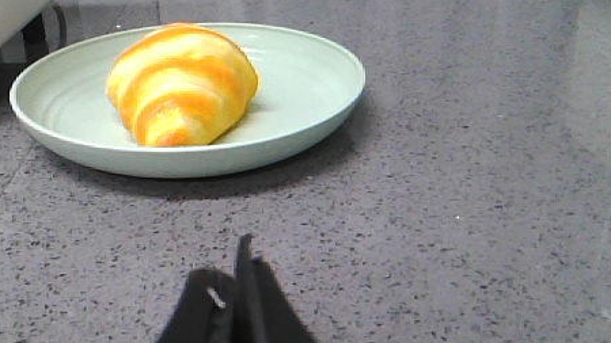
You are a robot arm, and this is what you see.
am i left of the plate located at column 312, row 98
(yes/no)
yes

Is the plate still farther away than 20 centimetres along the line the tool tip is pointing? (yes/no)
yes

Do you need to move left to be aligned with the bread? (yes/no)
yes

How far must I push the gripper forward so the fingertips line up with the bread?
approximately 22.7 centimetres

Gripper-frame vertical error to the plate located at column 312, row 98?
4.7 centimetres down

